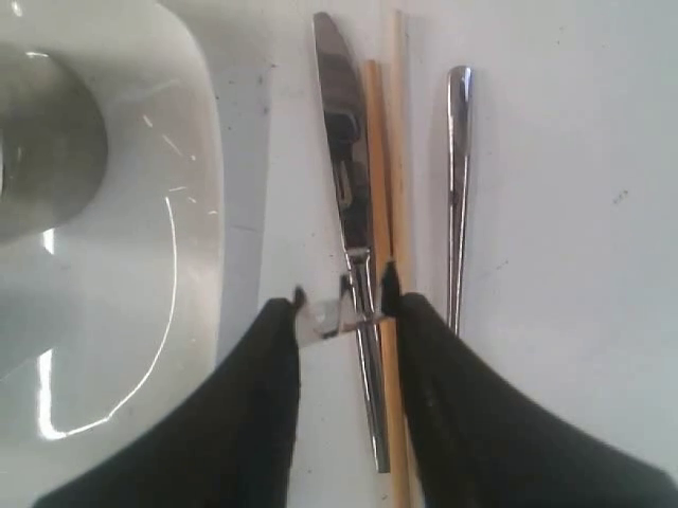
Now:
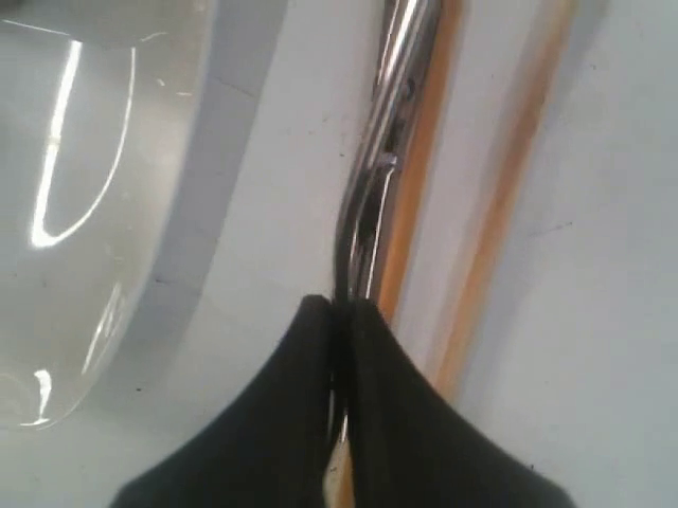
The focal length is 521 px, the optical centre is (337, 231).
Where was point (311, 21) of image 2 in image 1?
[290, 169]
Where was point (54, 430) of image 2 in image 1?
out of view
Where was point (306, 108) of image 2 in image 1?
[298, 229]
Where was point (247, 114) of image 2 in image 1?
[255, 242]
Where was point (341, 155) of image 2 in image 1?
[330, 256]
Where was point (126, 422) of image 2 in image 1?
out of view
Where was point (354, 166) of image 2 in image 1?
[341, 263]
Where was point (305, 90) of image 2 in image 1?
[294, 216]
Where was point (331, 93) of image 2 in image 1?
[313, 215]
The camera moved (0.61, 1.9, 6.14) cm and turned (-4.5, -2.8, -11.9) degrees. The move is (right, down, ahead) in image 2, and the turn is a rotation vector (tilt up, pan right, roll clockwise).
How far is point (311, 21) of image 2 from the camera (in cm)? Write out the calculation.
In image 1: (290, 169)
Lens distortion: small
Corrected for the turn = (290, 169) rotated by (4.5, 2.8, 11.9) degrees = (333, 122)
Parallax in y = 122 − 21 = 101 px
Pixels from centre = 122 − 231 = -109 px
Depth = (focal length × move down − pixels from centre × move ahead) / parallax = (521 × 1.9 − (-109) × 6.14) / 101 = (989.9 − (-669.26)) / 101 = 1659.16 / 101 = 16.4 cm
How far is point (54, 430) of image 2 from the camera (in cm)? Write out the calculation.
In image 1: out of view, so can't triangulate
Estimated depth ≈ 20.4 cm
